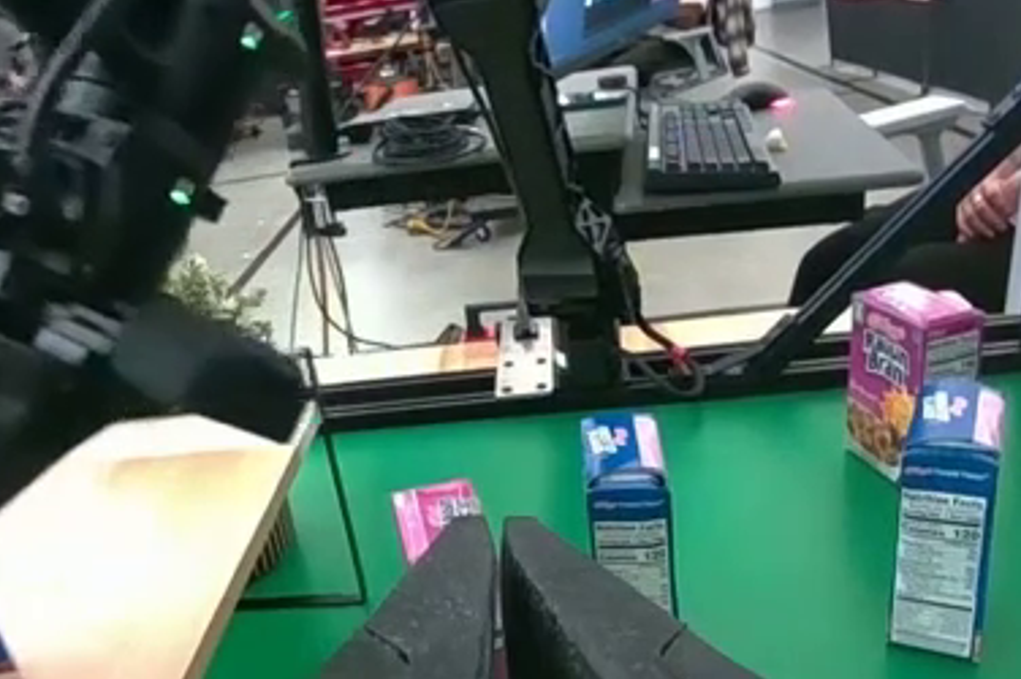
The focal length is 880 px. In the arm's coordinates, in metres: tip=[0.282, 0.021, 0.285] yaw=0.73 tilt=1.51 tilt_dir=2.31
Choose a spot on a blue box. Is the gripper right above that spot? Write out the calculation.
Blue box: pixel (946, 457)
Where the gripper would land: below the picture
Offset right in the picture ~ 0.214 m
Offset up in the picture ~ 0.271 m
Picture right, in the arm's axes = (cos(yaw), sin(yaw)) = (cos(0.73), sin(0.73)) = (0.745, 0.667)
Picture up, in the arm's axes = (-sin(yaw), cos(yaw)) = (-0.667, 0.745)
Move = offset right * picture right + offset up * picture up = 0.214 * (0.745, 0.667) + 0.271 * (-0.667, 0.745) = (-0.021, 0.345) m
Goal = tip + move = (0.282, 0.021) + (-0.021, 0.345) = (0.261, 0.366) m
Distance to move = sqrt((-0.021)**2 + 0.345**2) = 0.346 m
Lined up (within 0.02 m)? 0.346 >= 0.02, so no
